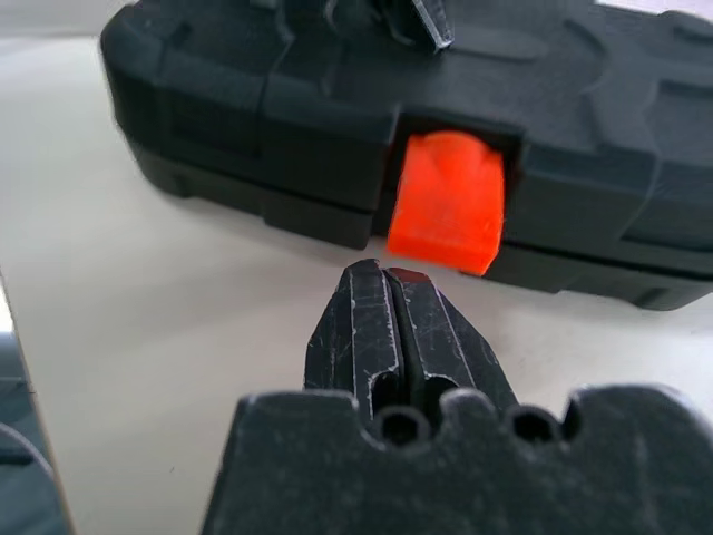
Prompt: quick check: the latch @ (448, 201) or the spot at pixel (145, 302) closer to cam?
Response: The latch @ (448, 201)

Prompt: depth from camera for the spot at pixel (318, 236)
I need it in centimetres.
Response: 16.3 cm

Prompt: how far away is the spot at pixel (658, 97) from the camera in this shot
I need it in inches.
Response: 5.4 in

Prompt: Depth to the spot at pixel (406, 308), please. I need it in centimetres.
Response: 7.9 cm

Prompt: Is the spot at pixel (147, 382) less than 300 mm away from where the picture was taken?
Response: Yes

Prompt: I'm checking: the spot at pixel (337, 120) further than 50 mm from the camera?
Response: Yes

